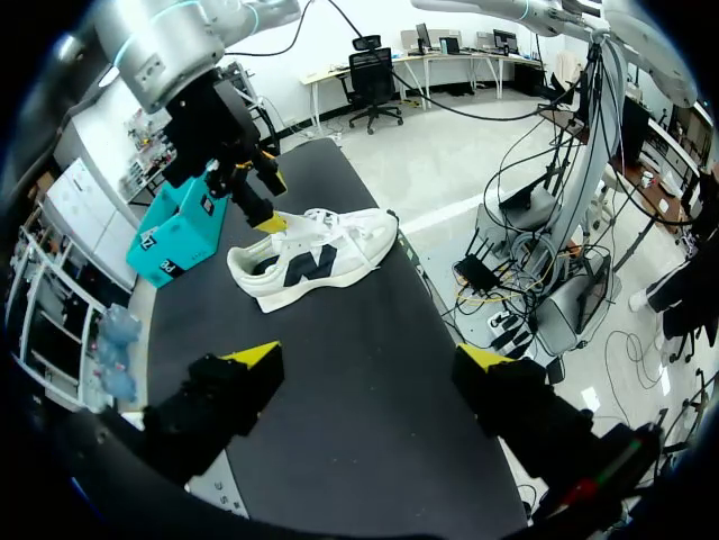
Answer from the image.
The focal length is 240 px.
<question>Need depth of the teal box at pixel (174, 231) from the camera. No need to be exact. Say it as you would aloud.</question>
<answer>four hundred twenty-seven millimetres</answer>
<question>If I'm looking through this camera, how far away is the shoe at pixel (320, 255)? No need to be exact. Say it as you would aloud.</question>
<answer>three hundred fifty-five millimetres</answer>
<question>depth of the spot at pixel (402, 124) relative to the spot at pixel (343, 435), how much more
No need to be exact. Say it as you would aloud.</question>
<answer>two thousand one hundred three millimetres</answer>
